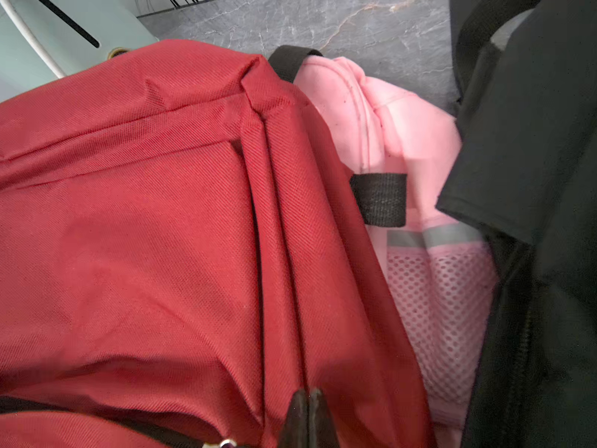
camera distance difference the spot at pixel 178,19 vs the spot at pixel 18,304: 0.18 metres.
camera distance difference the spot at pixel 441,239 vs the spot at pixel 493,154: 0.02 metres.
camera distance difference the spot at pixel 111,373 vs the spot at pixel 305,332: 0.05 metres.
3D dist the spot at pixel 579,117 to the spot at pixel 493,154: 0.03 metres.
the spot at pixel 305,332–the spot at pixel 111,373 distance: 0.13 metres.
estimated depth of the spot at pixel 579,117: 0.08 metres.
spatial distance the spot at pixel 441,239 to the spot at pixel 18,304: 0.28 metres.
